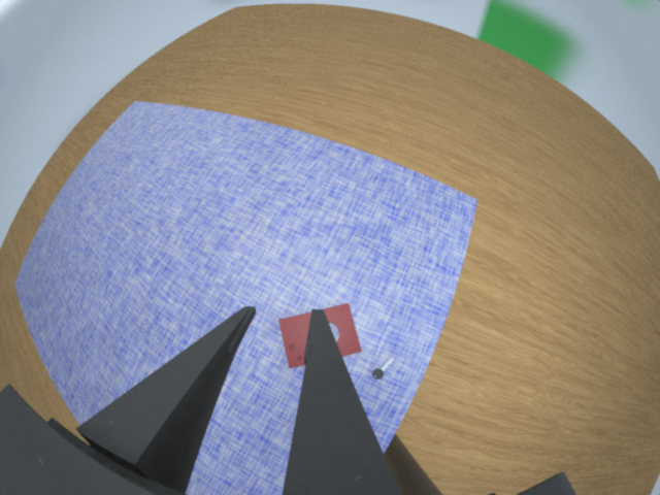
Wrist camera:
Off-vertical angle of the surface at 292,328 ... 90 deg
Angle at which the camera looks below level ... 67 deg
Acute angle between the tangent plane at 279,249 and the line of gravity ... 90 deg
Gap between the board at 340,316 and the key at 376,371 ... 4 cm
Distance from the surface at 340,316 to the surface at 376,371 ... 11 cm
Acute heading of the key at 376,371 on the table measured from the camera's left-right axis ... 51 deg
